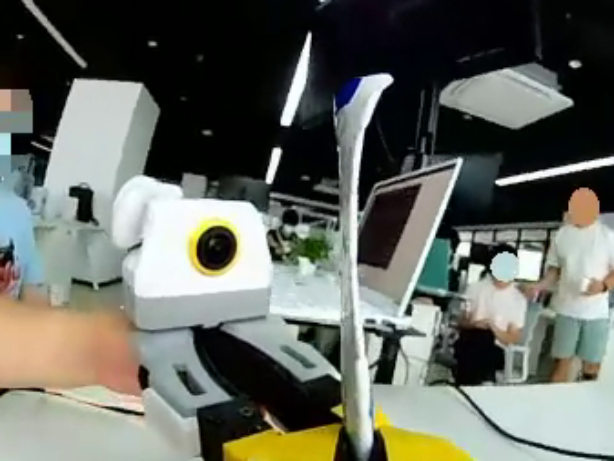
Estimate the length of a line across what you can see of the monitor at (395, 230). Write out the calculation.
Physical size ≈ 22.3 cm
Endpoints: (372, 290), (420, 169)
Size in the image = √((420 - 372)² + (290 - 169)²) = 130 px
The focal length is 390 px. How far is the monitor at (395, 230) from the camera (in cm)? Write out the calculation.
Depth = focal length · physical size / size in the image = 390 · 22.3 / 130 = 66.9 cm
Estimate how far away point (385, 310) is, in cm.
55.1
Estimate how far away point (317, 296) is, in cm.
62.5
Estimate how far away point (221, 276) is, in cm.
17.8
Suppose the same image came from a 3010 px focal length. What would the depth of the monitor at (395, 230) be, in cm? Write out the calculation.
Depth = focal length · physical size / size in the image = 3010 · 22.3 / 130 = 516.3 cm
